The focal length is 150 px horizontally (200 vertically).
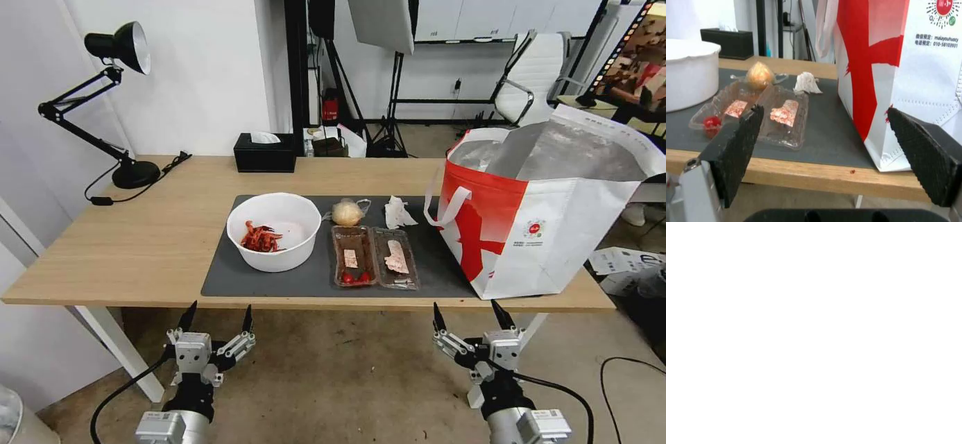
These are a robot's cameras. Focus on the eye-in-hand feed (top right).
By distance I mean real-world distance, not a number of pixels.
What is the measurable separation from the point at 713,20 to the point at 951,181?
104.1 centimetres

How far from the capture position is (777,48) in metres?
1.65

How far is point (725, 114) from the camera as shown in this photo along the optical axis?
1.094 ft

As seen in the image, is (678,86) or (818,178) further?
(678,86)

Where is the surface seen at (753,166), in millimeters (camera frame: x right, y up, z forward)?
(-105, -74, 257)

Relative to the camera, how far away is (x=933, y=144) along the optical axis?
0.08m

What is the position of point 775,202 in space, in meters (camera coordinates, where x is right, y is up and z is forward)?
(-0.296, -0.530, 1.133)

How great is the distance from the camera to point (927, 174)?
8.4 cm

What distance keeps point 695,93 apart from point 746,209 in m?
0.94

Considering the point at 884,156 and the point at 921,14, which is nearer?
the point at 921,14

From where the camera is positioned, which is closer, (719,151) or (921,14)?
(719,151)

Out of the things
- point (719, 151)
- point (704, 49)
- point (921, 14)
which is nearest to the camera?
point (719, 151)

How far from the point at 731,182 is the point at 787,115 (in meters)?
0.27

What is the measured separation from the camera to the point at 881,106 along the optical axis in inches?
9.51

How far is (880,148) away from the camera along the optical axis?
0.852 ft

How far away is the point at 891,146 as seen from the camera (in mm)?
256

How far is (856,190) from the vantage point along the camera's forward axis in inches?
10.03

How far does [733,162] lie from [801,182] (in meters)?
0.18

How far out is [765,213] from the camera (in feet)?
0.17

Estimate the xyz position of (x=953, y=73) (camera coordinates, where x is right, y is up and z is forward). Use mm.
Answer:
(209, 40, 224)

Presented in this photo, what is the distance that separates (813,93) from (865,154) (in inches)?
10.31

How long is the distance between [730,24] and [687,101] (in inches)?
23.49

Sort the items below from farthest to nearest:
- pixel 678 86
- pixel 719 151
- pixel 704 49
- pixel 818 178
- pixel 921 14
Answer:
pixel 704 49 → pixel 678 86 → pixel 818 178 → pixel 921 14 → pixel 719 151
